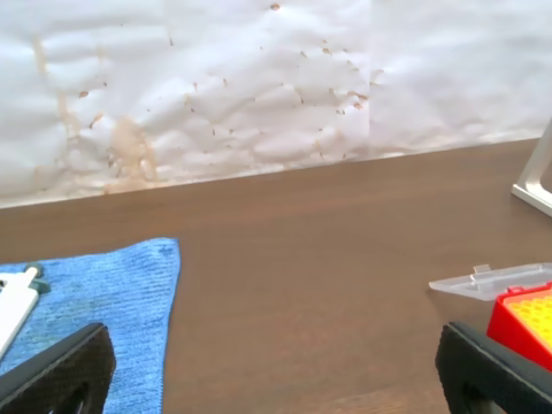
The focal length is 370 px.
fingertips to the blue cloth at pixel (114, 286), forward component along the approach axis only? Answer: 232 millimeters
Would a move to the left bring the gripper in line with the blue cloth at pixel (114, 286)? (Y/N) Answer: Y
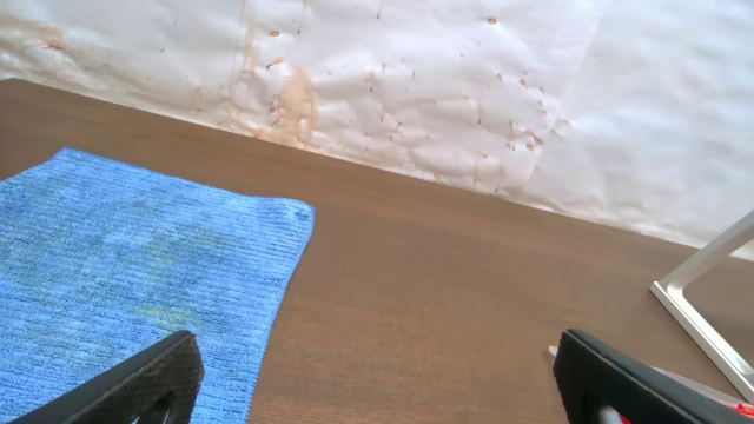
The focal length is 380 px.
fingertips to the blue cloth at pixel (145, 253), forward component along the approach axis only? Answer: 198 millimeters
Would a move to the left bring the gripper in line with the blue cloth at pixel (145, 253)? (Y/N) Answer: Y
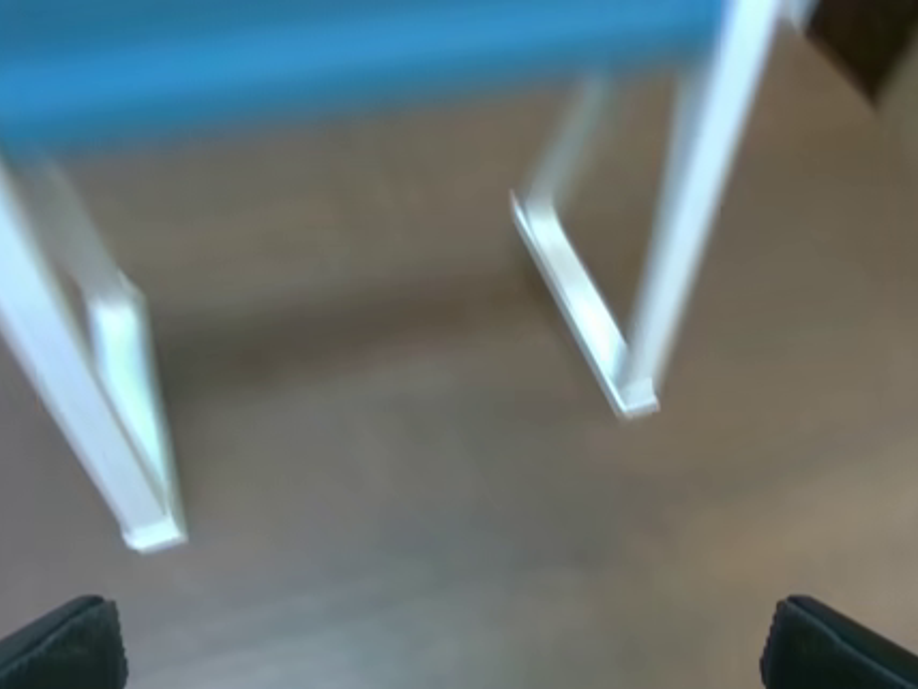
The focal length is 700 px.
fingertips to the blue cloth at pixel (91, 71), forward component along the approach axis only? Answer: 154 millimeters
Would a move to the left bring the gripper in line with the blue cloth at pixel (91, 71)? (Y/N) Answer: Y
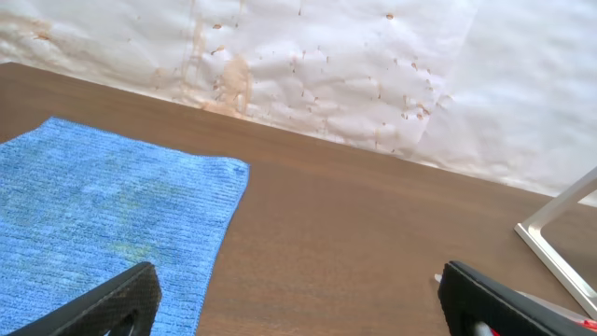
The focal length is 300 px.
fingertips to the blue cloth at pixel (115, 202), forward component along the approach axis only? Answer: 197 millimeters
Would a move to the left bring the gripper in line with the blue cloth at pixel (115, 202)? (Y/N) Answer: Y
